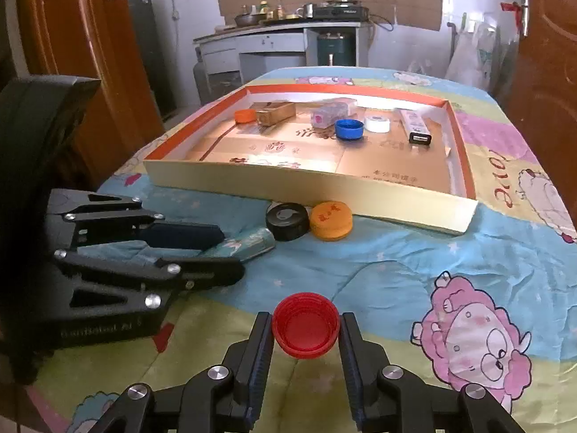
Q1. Grasp planning: width of the orange lid at [331, 218]? Roughly is fine.
A1. 3 centimeters.

Q2. Ignore everything else; how wide is the red cap at [307, 320]? Roughly is fine.
A2. 3 centimeters.

Q3. Report the depth value at the sheep-print cloth at [496, 306]. Roughly is fine.
A3. 14 centimeters.

Q4. Of the orange lid at [331, 218] and the red cap at [307, 320], which one is farther from the camera?
A4. The orange lid.

